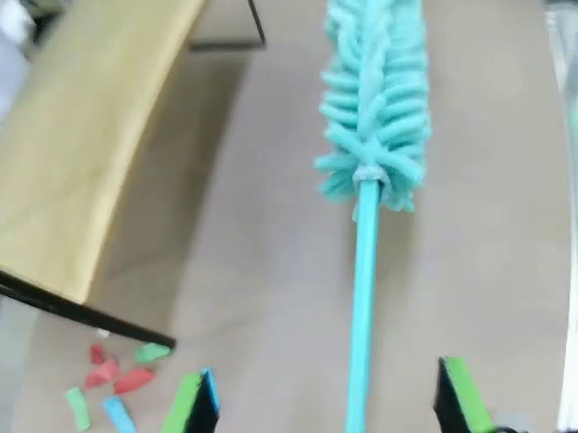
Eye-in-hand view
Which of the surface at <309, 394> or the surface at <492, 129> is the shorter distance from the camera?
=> surface at <309, 394>
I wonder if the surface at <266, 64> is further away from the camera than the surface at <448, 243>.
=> Yep.
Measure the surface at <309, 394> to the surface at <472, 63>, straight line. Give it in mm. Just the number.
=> 437
